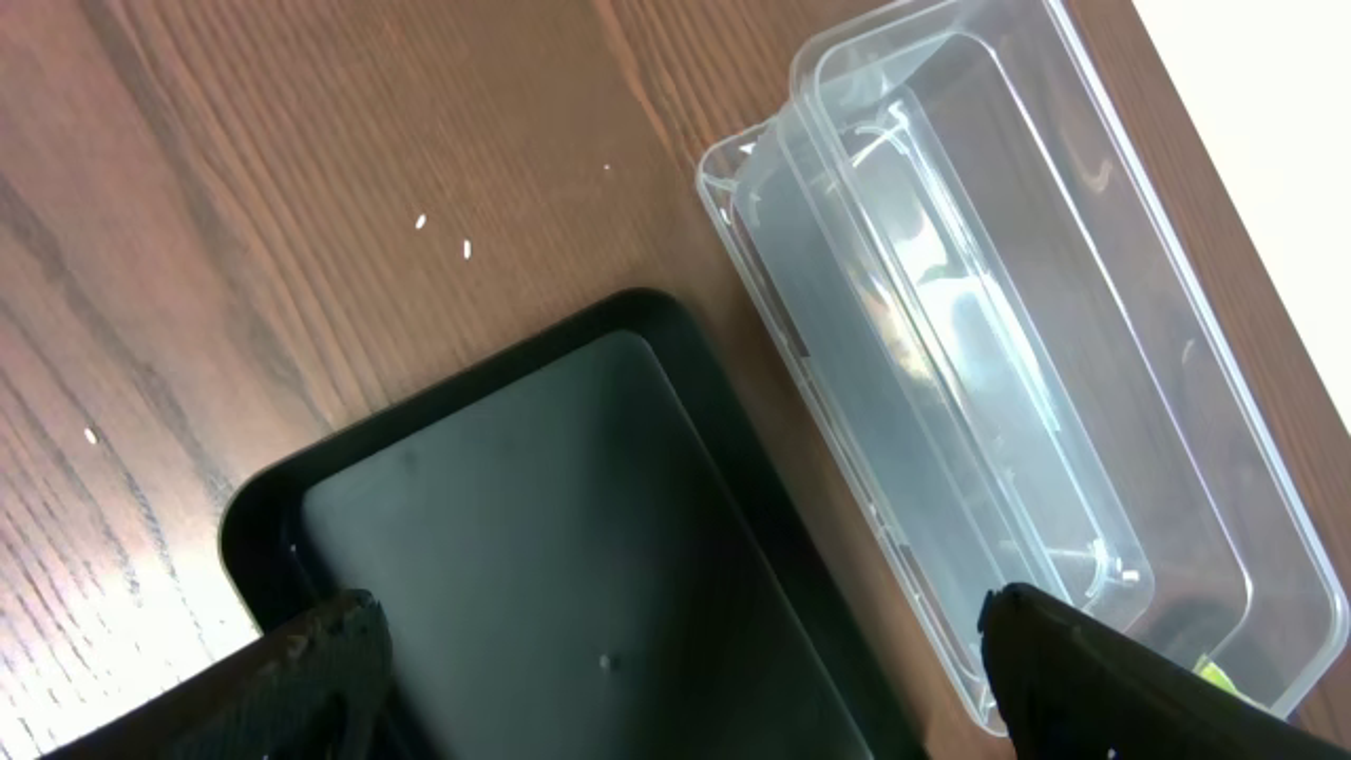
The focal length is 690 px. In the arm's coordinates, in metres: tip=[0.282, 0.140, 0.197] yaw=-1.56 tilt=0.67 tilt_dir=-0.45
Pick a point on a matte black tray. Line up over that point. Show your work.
Matte black tray: at (552, 507)
Spot straight below the gripper: (516, 522)
Offset right in the picture ≈ 0.014 m
Offset up in the picture ≈ 0.006 m
Picture right, in the arm's axes = (cos(yaw), sin(yaw)) = (cos(-1.56), sin(-1.56)) = (0.011, -1.000)
Picture up, in the arm's axes = (-sin(yaw), cos(yaw)) = (1.000, 0.011)
Move = offset right × picture right + offset up × picture up = 0.014 × (0.011, -1.000) + 0.006 × (1.000, 0.011) = (0.006, -0.014) m
New position = tip + move = (0.282, 0.140) + (0.006, -0.014) = (0.288, 0.126) m
Distance to move = √(0.006² + (-0.014)²) = 0.015 m
Lined up before moving (within 0.02 m)? 0.015 < 0.02, so yes
